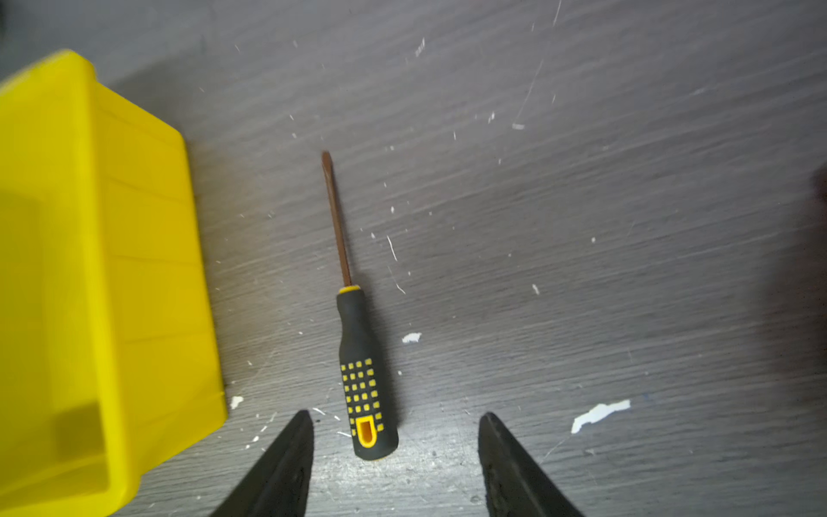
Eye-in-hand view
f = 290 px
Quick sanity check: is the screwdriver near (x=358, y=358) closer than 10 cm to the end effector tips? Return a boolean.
true
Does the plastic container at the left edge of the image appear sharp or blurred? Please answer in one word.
Blurred
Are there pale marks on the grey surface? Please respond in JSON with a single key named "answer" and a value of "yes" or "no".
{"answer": "yes"}
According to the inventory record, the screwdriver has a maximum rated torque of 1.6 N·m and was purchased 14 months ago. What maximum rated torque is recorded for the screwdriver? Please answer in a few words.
1.6 N·m
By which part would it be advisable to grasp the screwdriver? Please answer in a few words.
By its handle
